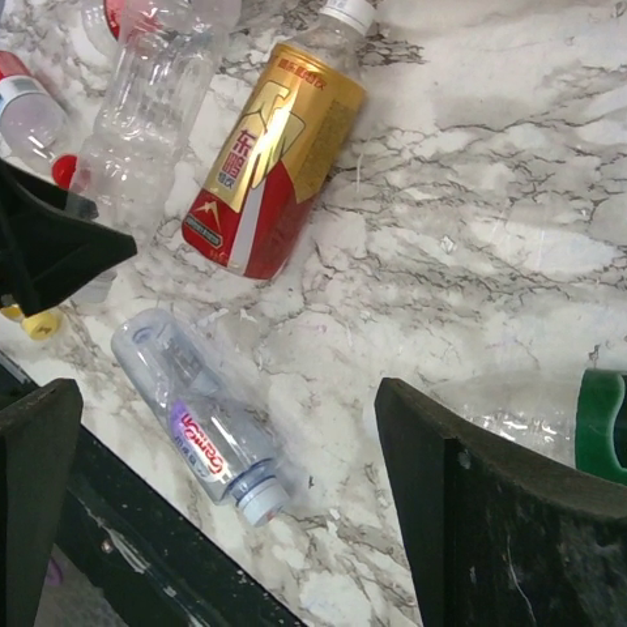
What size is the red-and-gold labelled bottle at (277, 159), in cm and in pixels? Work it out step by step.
Physical span ≈ 13.3 cm
Endpoints: (222, 264), (327, 66)
Span in the image = √((327 − 222)² + (264 − 66)²) = 224 px
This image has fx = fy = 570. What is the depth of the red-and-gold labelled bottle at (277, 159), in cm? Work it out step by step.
Distance = focal length × physical span ÷ span in the image = 570 × 13.3 ÷ 224 = 33.8 cm
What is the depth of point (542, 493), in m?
0.073
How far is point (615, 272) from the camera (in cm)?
28.7
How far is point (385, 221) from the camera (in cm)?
36.4
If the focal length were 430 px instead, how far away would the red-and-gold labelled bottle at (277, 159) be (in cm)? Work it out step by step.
Distance = focal length × physical span ÷ span in the image = 430 × 13.3 ÷ 224 = 25.5 cm
